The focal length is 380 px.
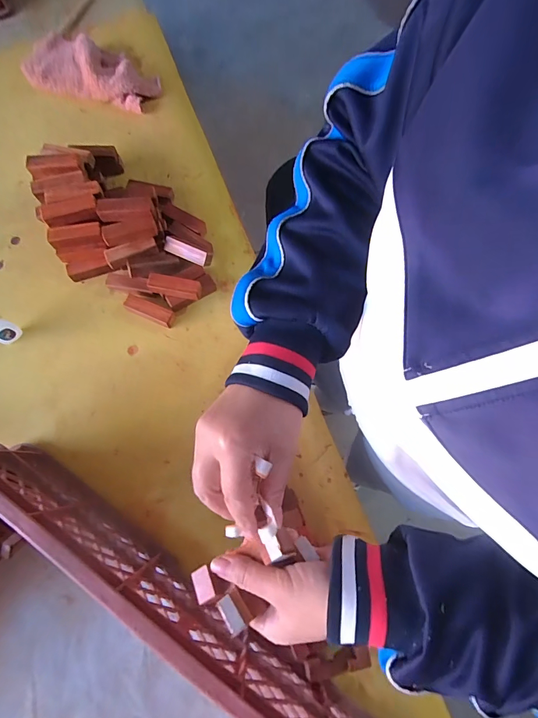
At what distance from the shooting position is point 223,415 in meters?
0.25

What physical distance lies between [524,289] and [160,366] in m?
0.48

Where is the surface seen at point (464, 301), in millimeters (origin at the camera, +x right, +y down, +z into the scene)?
(103, -31, 198)

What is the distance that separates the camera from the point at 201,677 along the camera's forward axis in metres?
0.31

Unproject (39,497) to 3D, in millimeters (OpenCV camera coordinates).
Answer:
(-257, 156, 420)

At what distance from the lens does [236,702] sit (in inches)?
11.98

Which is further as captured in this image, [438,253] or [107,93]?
[107,93]

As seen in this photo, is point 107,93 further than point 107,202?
Yes

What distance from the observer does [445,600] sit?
0.752 ft

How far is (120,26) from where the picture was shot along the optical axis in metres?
0.74

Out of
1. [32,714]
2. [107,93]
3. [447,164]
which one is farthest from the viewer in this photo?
[107,93]

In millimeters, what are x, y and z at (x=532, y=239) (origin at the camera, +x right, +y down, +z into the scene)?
(118, -53, 168)

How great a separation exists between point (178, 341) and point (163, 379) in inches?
2.45

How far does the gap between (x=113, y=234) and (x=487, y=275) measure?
0.52 meters

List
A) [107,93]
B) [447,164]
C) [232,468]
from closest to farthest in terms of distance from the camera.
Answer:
[447,164], [232,468], [107,93]

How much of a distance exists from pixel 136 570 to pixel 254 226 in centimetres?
123.7

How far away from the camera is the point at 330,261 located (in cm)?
28.3

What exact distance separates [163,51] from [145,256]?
47.5 cm

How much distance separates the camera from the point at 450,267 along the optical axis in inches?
7.78

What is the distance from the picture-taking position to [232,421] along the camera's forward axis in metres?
0.24

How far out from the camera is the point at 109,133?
67.6cm

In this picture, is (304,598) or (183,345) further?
(183,345)

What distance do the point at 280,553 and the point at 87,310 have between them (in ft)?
1.63
